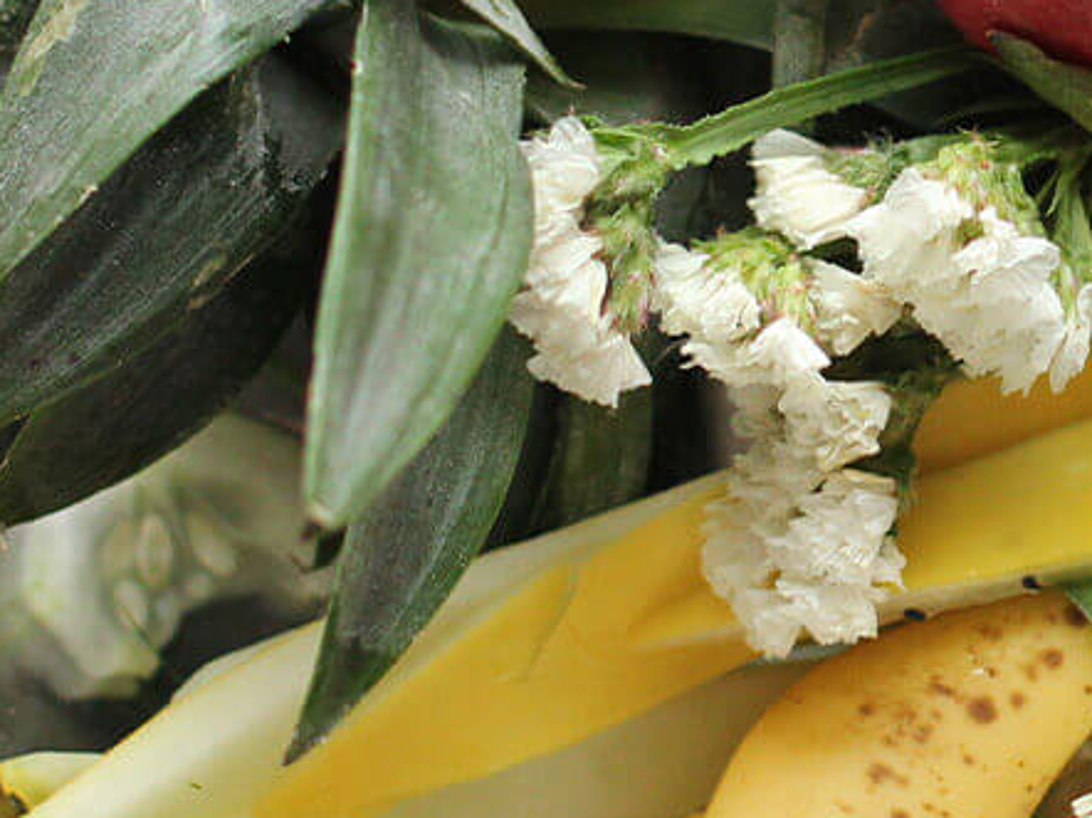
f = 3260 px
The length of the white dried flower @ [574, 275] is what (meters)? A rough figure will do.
close to 0.03 m
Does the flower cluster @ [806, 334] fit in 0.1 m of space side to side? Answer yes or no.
yes
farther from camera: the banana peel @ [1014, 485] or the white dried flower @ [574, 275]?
I'd go with the banana peel.
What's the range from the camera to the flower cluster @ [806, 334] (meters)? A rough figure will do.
Around 0.33 m.
